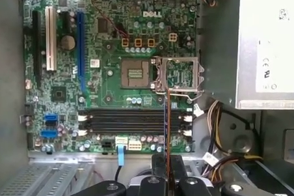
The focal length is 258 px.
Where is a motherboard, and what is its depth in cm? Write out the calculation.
Pixel: (135, 64)
Edge pixels: (25, 67), (198, 66)
Size in the image = √((198 − 25)² + (67 − 66)²) = 173 px
Actual size ≈ 24.3 cm
Distance = focal length × actual size / size in the image = 258 × 24.3 / 173 = 36.2 cm
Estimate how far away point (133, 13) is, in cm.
35.9
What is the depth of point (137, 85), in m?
0.367
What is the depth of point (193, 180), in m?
0.117
